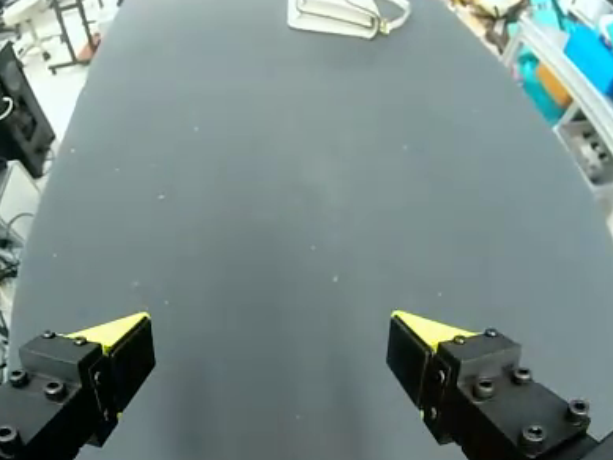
How much distance lies between the surface at (172, 411) and the surface at (333, 326), point to point? I need it in mm. 131 millimetres
Does the surface at (237, 438) lie farther from the camera than the surface at (355, 81)? nope
What's the distance between the surface at (355, 81) and the surface at (286, 434)? I need it in mm. 382 millimetres
What depth would a depth sensor at the camera report for the surface at (286, 434)? I need it in mm. 199 millimetres
Are the camera and the surface at (333, 326) separated by more than 360 millimetres? nope
Which is nearer in depth, the surface at (5, 129) or the surface at (172, 411)? the surface at (172, 411)
Say the depth of the surface at (155, 413). I need it in mm. 190 millimetres
